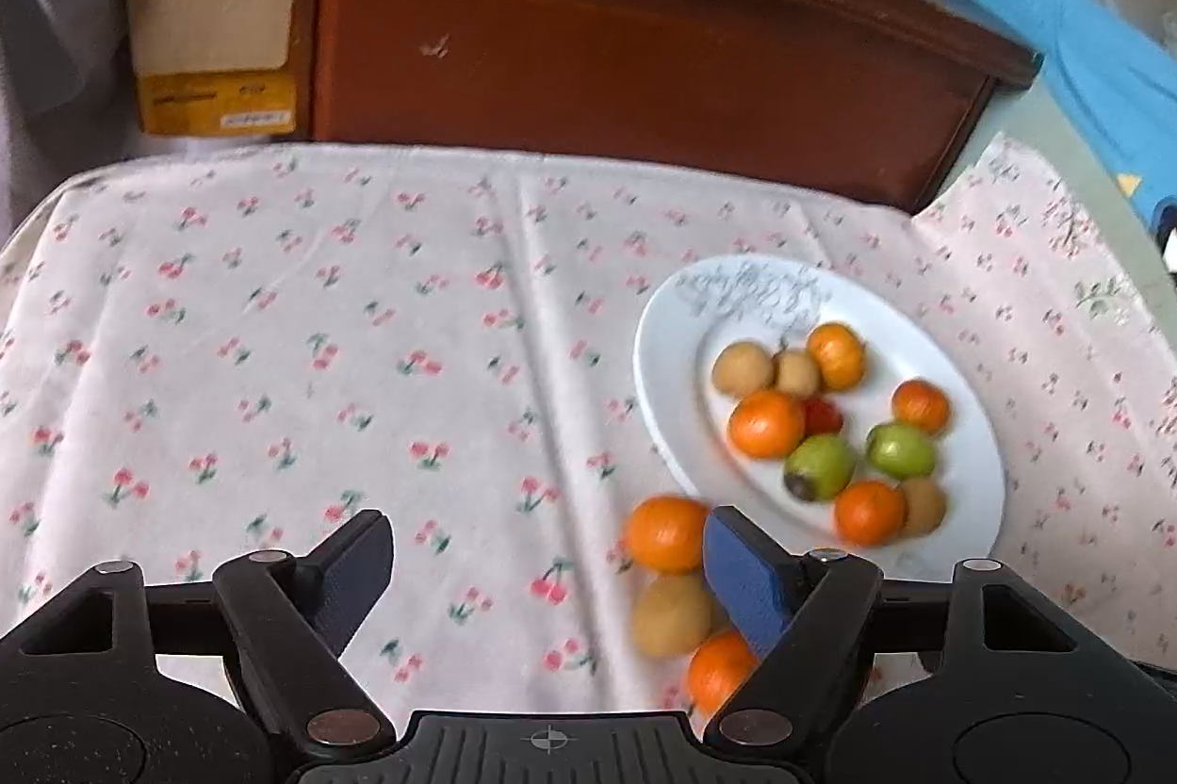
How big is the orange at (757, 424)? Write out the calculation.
Actual size ≈ 3.2 cm
Opposite edges: (727, 424), (805, 424)
Apparent size = 805 − 727 = 78 px
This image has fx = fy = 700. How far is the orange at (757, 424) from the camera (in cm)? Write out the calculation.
Distance = focal length × actual size ÷ apparent size = 700 × 3.2 ÷ 78 = 28.7 cm
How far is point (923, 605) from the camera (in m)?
0.08
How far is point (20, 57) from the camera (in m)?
0.33
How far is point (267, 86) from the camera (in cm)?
46.5
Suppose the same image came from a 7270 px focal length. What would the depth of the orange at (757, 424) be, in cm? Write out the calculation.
Distance = focal length × actual size ÷ apparent size = 7270 × 3.2 ÷ 78 = 298.3 cm
